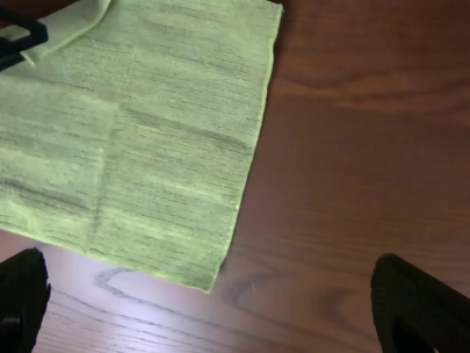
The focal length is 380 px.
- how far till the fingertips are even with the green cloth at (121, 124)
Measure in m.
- Roughly 0.302 m
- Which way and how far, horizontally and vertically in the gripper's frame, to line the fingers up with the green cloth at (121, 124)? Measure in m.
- 0.093 m to the left, 0.079 m down
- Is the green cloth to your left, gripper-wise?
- Yes
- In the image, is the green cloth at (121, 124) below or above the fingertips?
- Above
